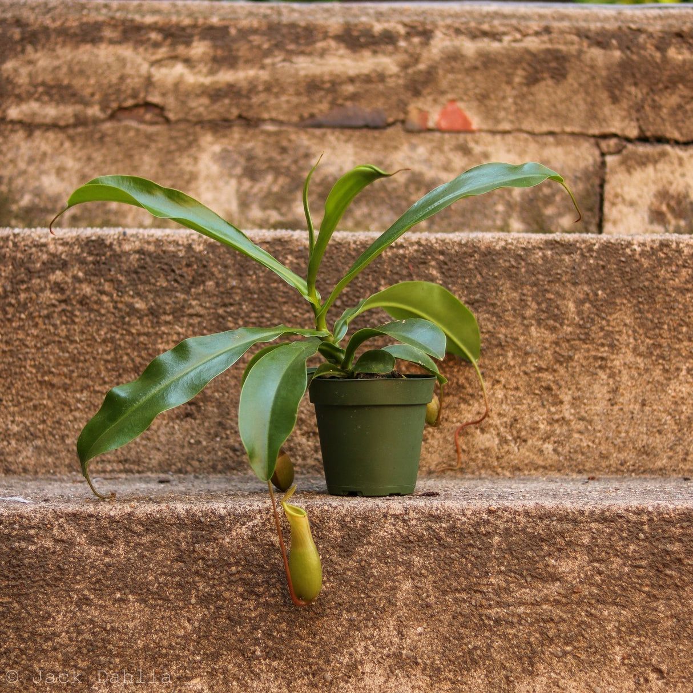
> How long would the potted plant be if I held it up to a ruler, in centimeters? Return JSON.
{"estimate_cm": 44.1}
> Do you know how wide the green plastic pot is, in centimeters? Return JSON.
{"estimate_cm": 9.5}
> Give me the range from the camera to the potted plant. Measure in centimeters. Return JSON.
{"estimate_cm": 82.0}
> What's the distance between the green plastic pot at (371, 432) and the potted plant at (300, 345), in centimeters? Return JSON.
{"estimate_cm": 9.1}
